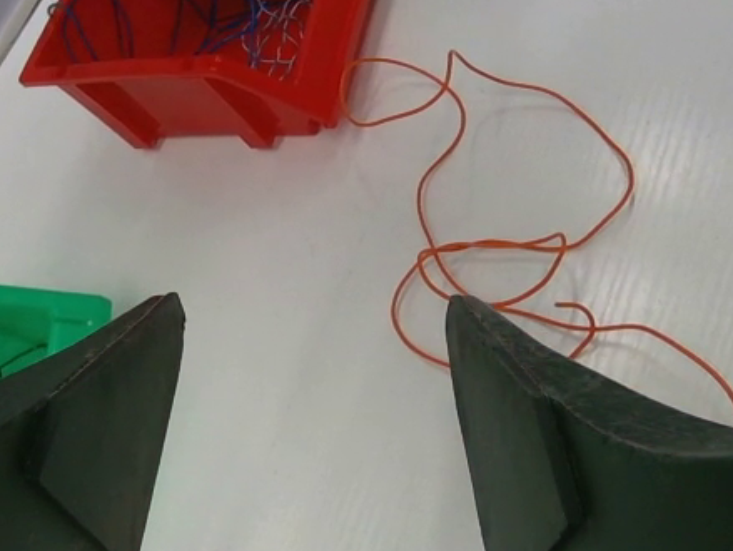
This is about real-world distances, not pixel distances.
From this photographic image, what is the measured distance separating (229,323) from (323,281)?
55 millimetres

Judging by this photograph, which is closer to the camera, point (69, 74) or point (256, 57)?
point (69, 74)

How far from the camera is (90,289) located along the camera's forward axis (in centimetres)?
38.3

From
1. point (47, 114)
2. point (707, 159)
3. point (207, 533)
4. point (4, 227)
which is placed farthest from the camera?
point (47, 114)

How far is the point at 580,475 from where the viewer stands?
73 millimetres

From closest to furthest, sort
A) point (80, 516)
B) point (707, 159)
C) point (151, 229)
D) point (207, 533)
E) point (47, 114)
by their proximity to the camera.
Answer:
1. point (80, 516)
2. point (707, 159)
3. point (207, 533)
4. point (151, 229)
5. point (47, 114)

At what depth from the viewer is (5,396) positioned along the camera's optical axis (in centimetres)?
8.7

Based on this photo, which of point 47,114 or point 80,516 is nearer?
point 80,516

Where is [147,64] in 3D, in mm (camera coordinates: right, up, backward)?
(-109, 105, -314)

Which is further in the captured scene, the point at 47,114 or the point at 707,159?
the point at 47,114

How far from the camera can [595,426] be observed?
0.08 meters

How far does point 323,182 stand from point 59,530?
27.5cm

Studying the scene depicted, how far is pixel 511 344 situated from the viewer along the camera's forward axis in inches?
4.34

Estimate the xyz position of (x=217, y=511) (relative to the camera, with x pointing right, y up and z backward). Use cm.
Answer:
(-6.8, -10.8, -30.3)

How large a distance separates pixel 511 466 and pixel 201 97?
288 millimetres

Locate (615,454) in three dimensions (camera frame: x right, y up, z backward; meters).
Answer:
(0.023, -0.017, -0.064)

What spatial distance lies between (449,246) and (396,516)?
0.12m

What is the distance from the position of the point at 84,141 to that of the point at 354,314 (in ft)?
0.83

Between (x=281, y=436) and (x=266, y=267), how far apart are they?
0.09 metres

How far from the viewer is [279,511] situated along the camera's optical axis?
292mm

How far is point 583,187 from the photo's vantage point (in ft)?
0.96

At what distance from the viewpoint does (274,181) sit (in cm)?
36.0

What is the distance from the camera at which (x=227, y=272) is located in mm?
349
